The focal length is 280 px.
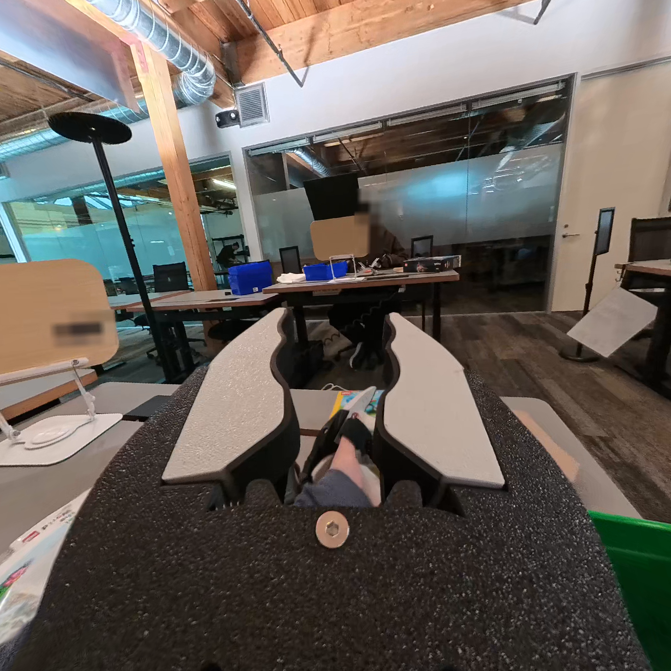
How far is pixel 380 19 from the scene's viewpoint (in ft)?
9.54

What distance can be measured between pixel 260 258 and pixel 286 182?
110.2 cm

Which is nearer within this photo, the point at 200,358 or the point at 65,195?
the point at 200,358

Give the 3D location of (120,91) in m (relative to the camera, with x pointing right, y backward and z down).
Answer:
(-1.811, -2.375, -2.059)

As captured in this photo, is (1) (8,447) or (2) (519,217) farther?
(2) (519,217)

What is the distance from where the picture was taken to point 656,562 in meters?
0.20

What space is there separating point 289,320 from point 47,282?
2.475ft

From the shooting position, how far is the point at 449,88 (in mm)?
3003

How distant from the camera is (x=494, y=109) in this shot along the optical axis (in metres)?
3.06

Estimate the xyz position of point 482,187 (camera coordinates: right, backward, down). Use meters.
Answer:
(1.708, -3.280, -1.721)

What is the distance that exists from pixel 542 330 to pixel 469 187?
1826 mm

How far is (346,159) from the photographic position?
3761mm

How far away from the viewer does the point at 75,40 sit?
204.7cm

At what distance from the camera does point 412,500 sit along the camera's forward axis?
57 millimetres

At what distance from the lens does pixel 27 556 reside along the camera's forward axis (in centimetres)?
35.6

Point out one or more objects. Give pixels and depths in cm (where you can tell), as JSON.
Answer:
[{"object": "grey table", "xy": [69, 481], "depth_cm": 49.1}, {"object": "yellow box", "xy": [343, 399]}, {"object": "white stand", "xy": [54, 435], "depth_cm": 61.6}, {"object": "green bin", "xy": [642, 570], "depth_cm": 20.8}]

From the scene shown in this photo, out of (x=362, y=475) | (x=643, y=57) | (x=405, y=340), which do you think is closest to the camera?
(x=405, y=340)

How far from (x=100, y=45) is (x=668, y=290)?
14.304 feet
